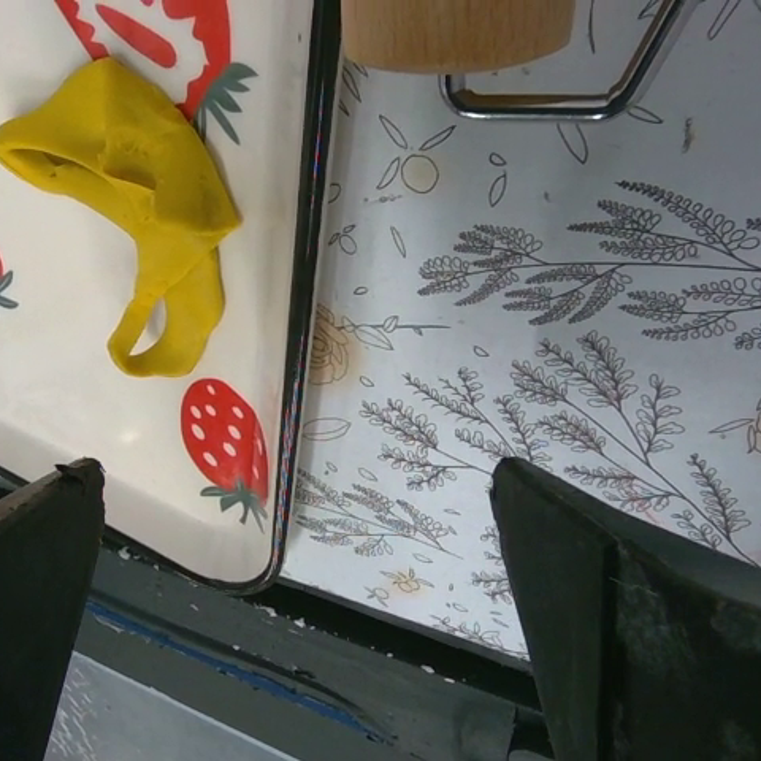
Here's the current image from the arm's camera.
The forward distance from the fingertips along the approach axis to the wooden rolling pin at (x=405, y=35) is 3.2 cm.
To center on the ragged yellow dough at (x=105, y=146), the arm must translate left.
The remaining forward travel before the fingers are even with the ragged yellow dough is 9.2 cm.
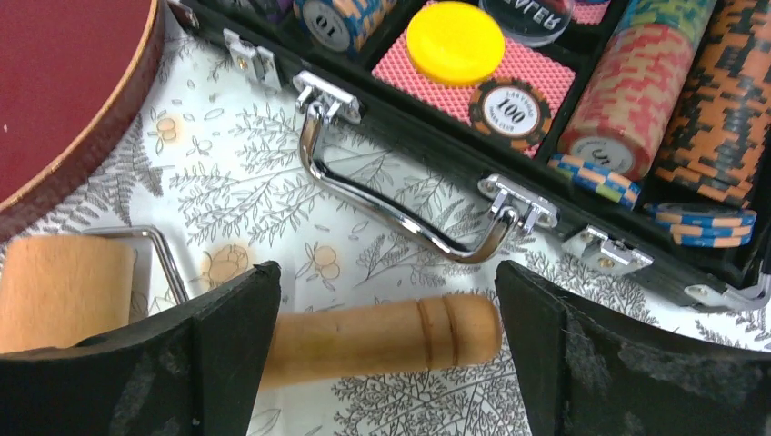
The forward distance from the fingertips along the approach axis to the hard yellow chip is 10.9 cm.
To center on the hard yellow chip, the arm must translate right.
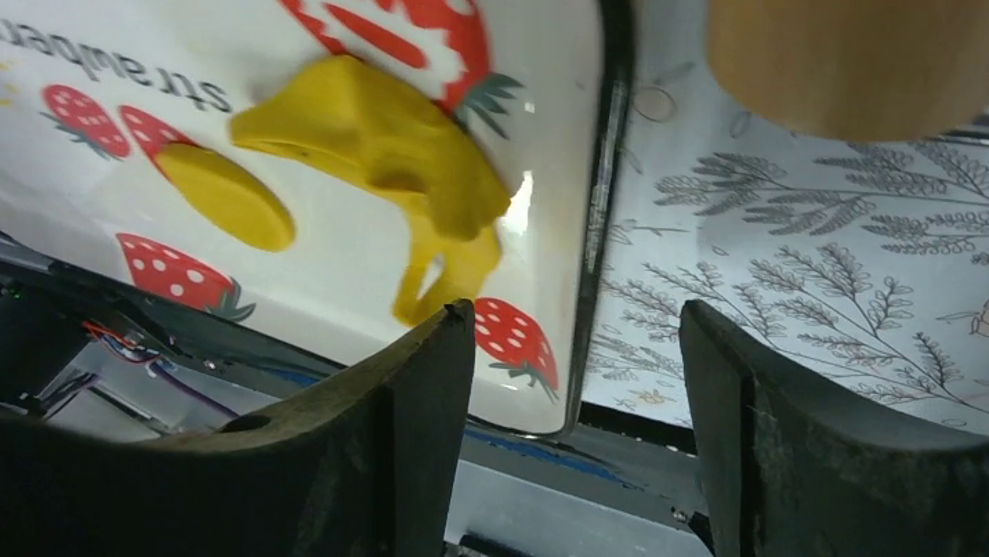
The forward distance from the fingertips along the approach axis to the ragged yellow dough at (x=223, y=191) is 6.7 cm.
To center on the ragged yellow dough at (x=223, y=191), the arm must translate left.
